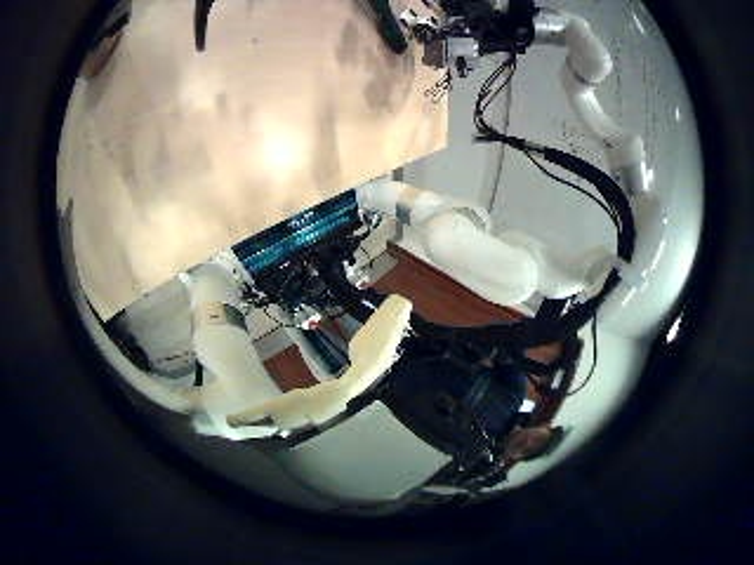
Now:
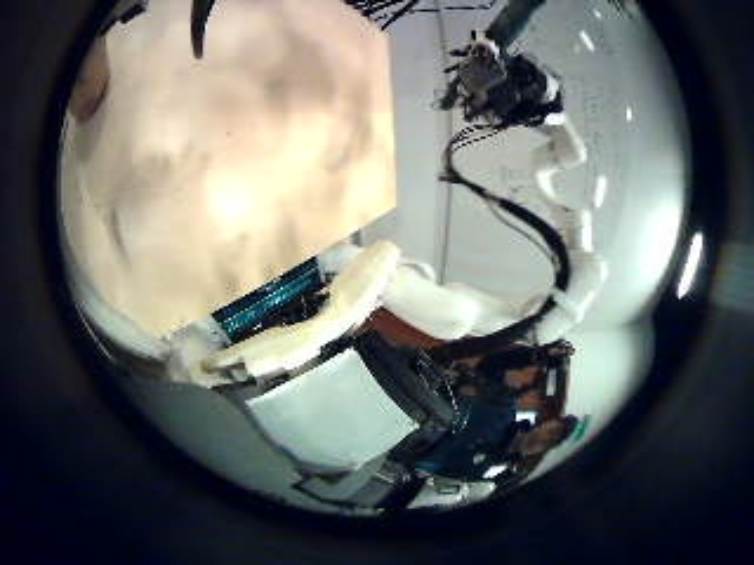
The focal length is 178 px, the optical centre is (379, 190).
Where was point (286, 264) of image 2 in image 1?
[319, 197]
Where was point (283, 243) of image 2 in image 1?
[318, 170]
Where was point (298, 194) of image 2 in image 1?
[336, 114]
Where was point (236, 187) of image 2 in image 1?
[263, 100]
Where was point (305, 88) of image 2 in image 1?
[344, 1]
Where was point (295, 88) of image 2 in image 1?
[333, 0]
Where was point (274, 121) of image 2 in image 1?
[309, 31]
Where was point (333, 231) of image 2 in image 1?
[375, 164]
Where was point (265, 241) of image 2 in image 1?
[295, 165]
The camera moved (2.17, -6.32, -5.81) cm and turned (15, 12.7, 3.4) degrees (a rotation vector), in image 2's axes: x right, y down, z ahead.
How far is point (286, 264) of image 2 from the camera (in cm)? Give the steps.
Same point in image 1: (319, 197)
Lens distortion: too large to triangulate
Depth ~ 35.9 cm
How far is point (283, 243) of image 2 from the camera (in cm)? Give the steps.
Same point in image 1: (318, 170)
Lens distortion: too large to triangulate
Depth ~ 35.5 cm
